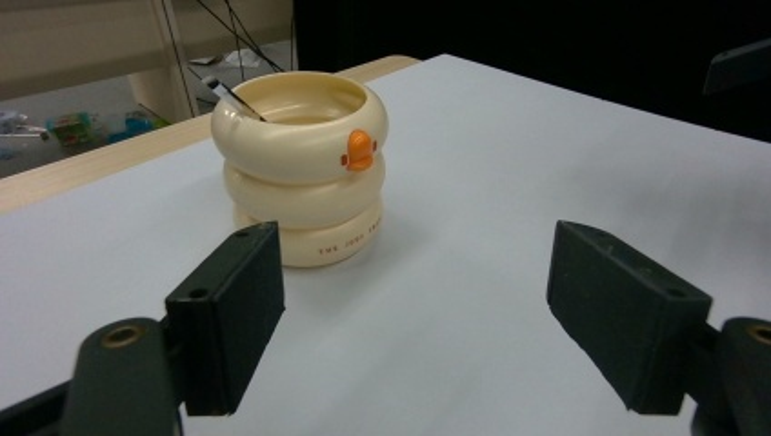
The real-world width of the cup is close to 9.6 cm.
